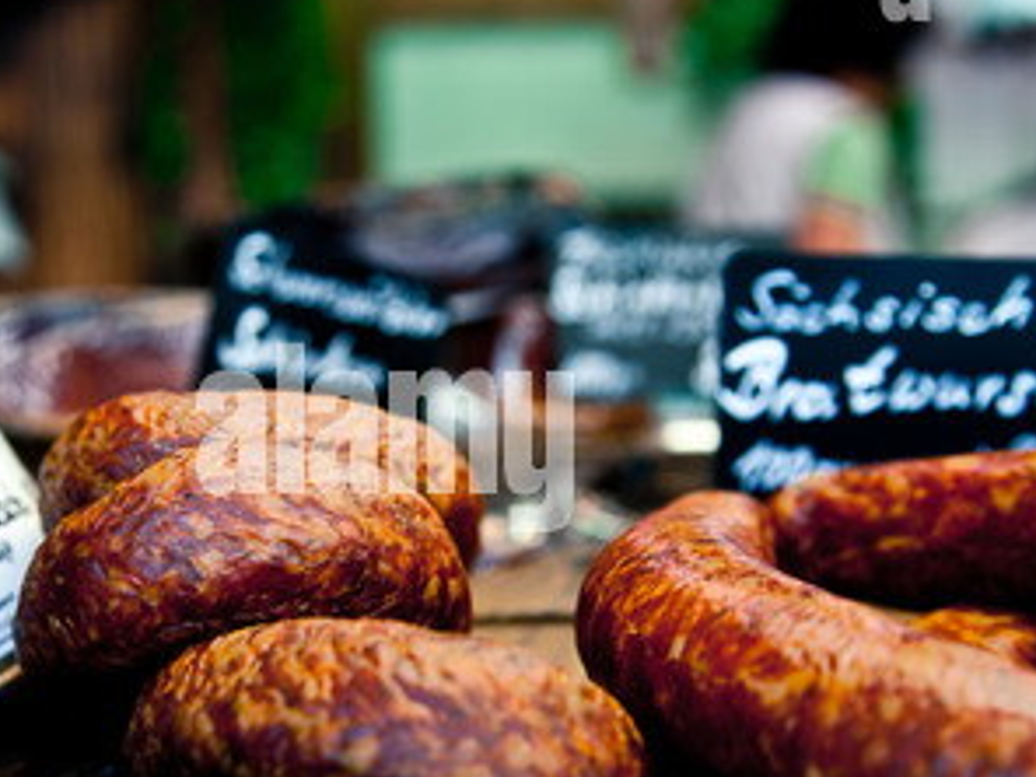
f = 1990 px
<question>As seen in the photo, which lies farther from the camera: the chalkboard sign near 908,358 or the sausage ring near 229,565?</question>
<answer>Farther: the chalkboard sign</answer>
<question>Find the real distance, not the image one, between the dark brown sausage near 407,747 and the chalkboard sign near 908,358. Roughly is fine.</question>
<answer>Around 30 cm, point to point.</answer>
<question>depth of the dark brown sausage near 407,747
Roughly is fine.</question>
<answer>42 cm, roughly.</answer>
